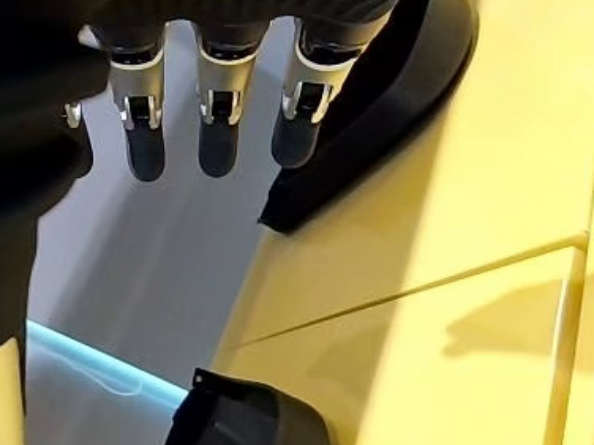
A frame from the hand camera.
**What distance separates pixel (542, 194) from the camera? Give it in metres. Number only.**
0.218

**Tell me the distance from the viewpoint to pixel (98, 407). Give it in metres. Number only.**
0.808

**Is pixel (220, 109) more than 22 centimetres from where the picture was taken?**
no

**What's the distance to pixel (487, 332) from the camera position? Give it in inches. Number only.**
8.0

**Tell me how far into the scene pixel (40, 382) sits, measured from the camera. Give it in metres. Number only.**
0.785

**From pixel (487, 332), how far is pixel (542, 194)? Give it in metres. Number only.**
0.058

